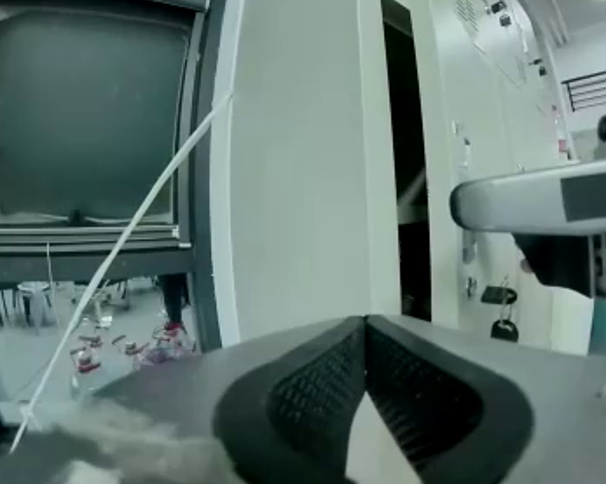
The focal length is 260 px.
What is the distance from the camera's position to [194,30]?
67.5 cm

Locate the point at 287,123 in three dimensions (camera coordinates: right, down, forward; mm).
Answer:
(-21, -130, 276)

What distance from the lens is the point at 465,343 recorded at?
78 mm

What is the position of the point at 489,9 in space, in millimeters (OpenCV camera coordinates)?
(342, -430, 291)

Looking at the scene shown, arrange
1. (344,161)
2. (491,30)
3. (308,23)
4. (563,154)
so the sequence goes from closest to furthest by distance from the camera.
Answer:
(344,161), (308,23), (491,30), (563,154)

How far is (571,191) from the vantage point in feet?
0.219

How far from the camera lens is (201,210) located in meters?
0.748

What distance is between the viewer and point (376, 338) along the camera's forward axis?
10.2cm

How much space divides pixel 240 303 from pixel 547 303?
2.296 feet

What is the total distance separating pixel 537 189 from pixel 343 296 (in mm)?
159

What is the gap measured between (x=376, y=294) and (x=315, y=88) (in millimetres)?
189

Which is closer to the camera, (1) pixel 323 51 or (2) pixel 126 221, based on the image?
(1) pixel 323 51

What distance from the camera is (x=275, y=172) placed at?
314mm

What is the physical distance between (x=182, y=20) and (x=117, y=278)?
0.832 metres

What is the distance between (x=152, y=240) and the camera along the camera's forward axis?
74.6 cm

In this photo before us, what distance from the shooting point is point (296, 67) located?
0.823 feet

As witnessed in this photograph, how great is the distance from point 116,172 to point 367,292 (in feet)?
2.781

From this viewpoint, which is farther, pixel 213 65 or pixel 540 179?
pixel 213 65

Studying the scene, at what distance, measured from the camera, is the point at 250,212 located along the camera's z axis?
413mm

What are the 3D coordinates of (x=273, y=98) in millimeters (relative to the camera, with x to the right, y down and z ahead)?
(-44, -180, 308)

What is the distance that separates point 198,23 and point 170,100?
0.275 metres

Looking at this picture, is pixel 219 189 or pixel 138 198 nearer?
pixel 219 189

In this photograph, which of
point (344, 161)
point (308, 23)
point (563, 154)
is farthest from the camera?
point (563, 154)
